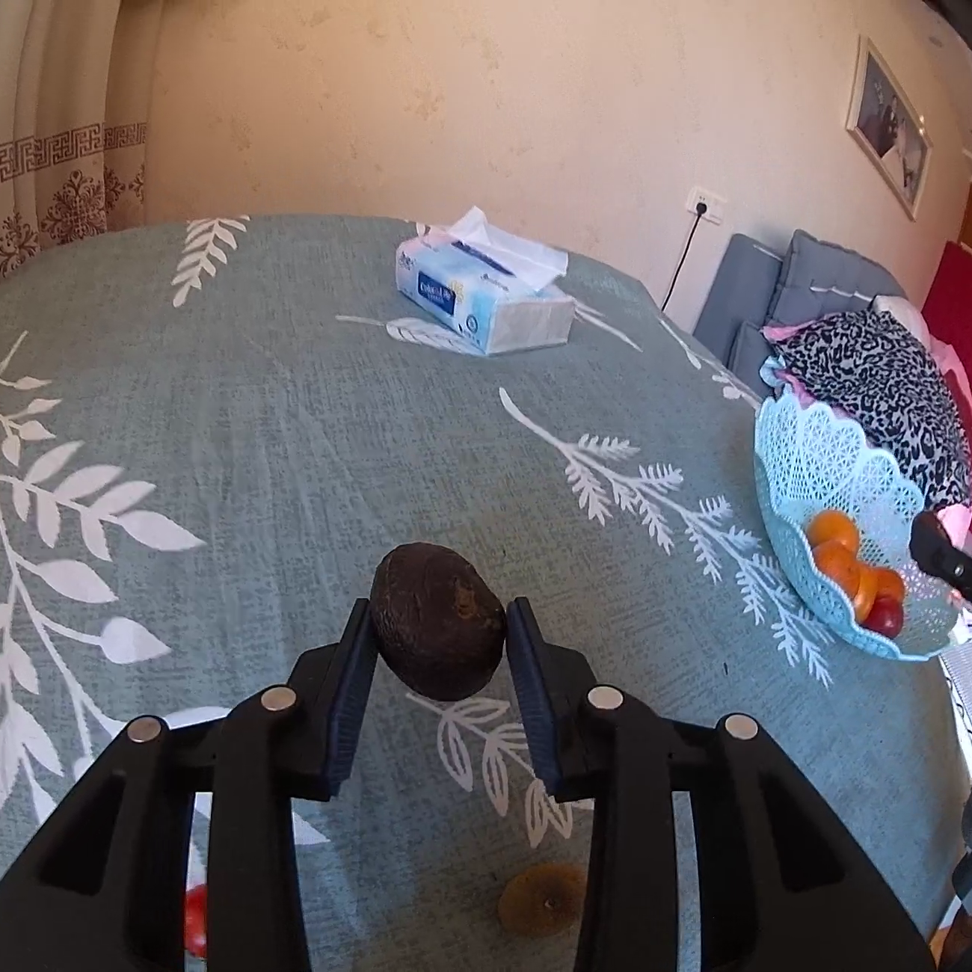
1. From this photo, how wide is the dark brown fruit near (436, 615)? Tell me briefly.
Roughly 4.2 centimetres.
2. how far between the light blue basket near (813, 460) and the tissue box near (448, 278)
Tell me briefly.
Close to 32.1 centimetres.
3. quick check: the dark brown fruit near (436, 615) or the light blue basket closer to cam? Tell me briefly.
The dark brown fruit is in front.
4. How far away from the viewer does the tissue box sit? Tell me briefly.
I'd say 30.9 centimetres.
